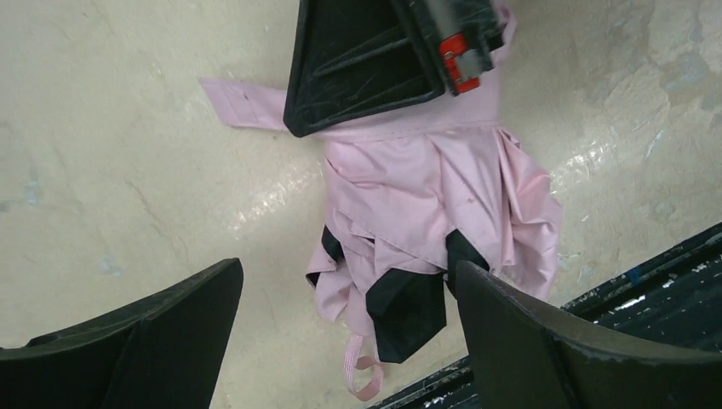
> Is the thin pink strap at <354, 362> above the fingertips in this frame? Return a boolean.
False
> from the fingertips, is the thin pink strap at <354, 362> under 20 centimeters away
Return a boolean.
True
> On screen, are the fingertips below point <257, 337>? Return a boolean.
False
